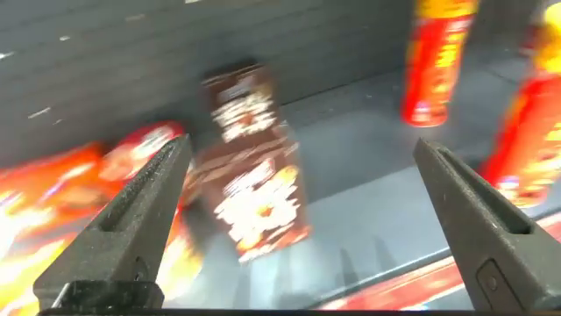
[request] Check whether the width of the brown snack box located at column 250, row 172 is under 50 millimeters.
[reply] no
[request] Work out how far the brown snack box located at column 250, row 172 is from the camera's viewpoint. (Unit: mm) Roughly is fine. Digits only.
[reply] 253
